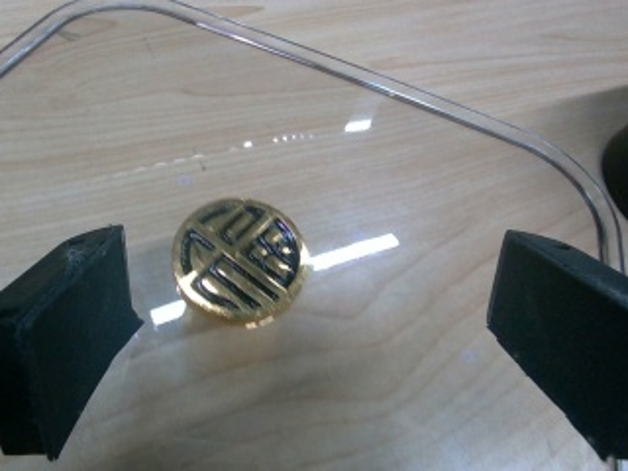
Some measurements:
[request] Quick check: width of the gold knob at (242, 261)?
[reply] I'd say 3.2 centimeters.
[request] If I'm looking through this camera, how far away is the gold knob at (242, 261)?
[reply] I'd say 10.1 centimeters.
